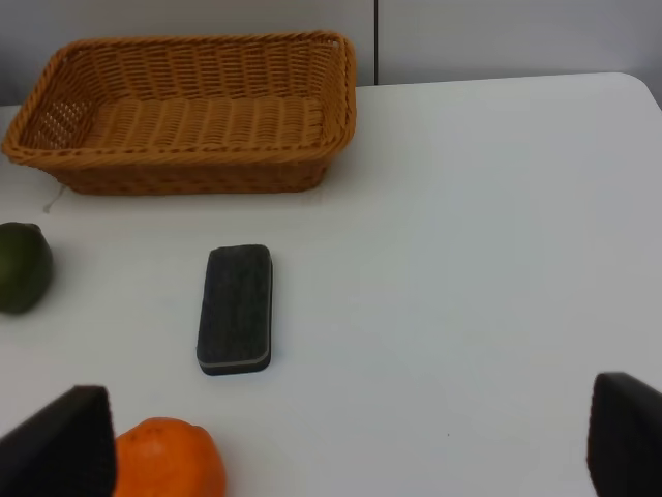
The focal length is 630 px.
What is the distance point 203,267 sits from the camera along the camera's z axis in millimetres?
502

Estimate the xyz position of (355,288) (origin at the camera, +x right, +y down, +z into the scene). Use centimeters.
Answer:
(1.6, 2.9, 48.1)

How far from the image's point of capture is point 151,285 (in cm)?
49.1

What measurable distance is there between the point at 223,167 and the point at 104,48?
0.218m

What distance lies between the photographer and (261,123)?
2.063 ft

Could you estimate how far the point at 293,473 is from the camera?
0.386m

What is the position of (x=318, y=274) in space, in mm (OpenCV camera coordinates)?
(-12, 19, 491)

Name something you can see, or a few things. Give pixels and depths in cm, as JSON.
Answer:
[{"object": "eraser", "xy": [235, 308], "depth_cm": 45.0}]

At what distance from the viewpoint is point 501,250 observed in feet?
1.648

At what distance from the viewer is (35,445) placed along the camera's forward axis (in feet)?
0.308

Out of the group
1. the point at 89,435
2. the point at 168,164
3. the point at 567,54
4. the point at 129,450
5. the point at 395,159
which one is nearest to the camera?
the point at 89,435

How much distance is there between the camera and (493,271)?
1.598ft

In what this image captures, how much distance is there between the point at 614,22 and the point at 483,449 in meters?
0.477

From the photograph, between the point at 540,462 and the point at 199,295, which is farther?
the point at 199,295

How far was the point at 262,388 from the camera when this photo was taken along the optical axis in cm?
42.6

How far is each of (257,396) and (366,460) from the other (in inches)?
3.34

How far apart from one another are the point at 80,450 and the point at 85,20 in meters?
0.632

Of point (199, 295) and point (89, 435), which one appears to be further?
point (199, 295)
